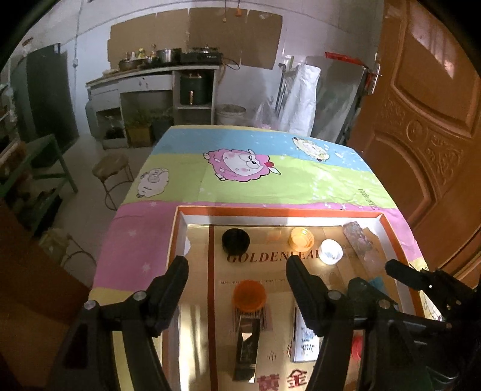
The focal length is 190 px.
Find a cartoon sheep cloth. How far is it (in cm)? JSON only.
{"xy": [240, 165], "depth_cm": 31.6}
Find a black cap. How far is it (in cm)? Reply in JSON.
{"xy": [236, 240], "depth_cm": 19.6}
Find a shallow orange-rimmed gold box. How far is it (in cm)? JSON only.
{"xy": [280, 211], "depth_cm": 20.9}
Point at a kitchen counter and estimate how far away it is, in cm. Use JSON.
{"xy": [156, 75], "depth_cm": 101.2}
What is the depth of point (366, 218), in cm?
23.1
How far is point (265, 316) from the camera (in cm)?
15.1
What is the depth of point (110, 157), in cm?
92.9
